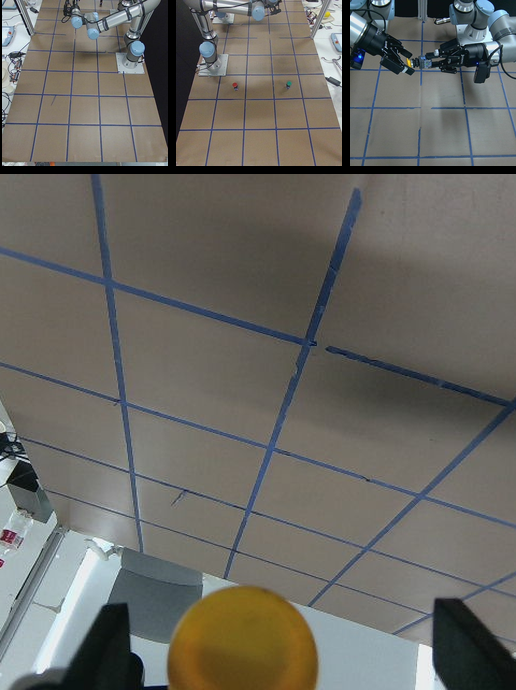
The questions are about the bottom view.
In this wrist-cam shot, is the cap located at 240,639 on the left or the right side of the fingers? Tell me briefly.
Left, I think.
